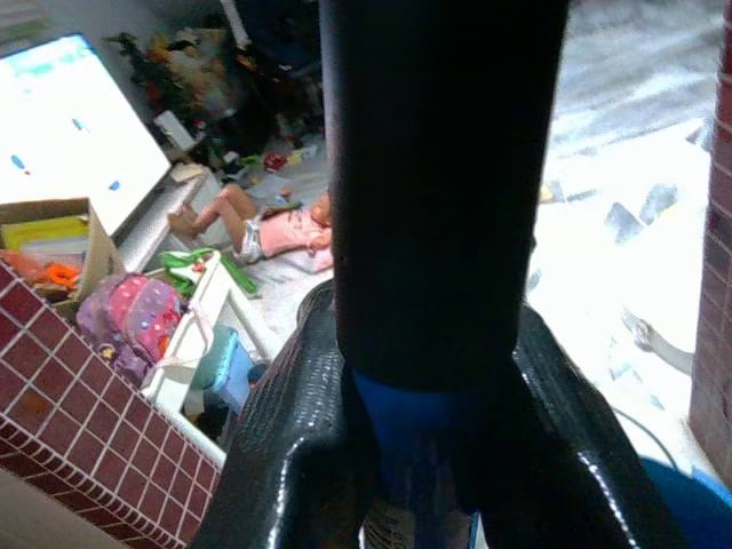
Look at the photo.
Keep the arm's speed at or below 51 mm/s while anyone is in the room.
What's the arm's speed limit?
51 mm/s
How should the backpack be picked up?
Grip it gently by a strap or the top fabric and lift slowly, so it doesn't snag on things nearby.
am i right that the spot at (419, 446) is further from camera than the spot at (626, 319)
No.
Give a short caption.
A gripper's view of a cluttered room with a screen, a backpack and a small child lying down.
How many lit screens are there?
Just one
